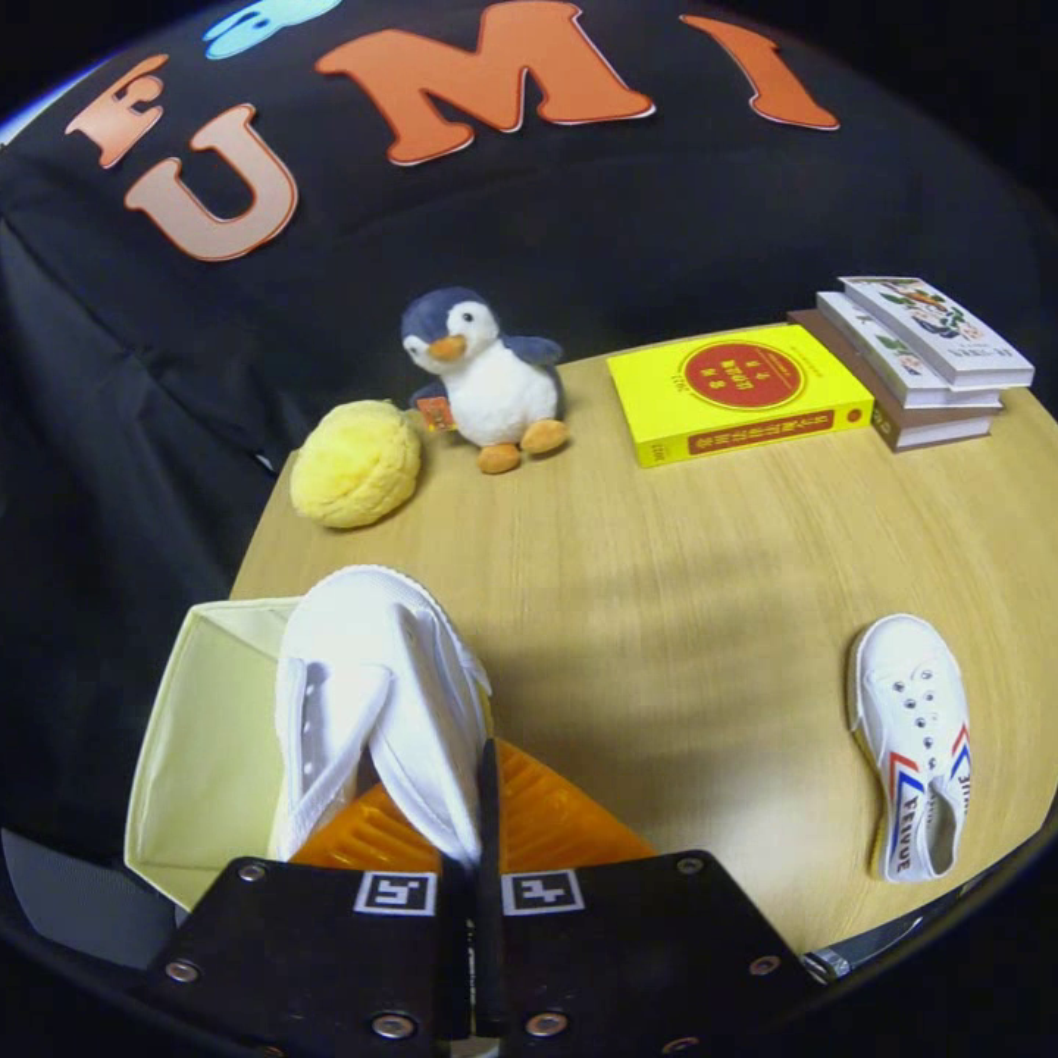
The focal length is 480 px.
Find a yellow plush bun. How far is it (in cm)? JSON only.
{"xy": [357, 457], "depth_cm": 49.9}
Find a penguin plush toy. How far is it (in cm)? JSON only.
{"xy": [494, 369], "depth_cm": 46.6}
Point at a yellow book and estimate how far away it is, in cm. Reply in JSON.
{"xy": [723, 391], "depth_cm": 42.4}
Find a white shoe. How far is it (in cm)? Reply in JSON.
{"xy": [384, 685], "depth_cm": 12.4}
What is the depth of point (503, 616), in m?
0.42
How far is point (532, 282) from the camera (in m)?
0.59
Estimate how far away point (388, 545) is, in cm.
54.1
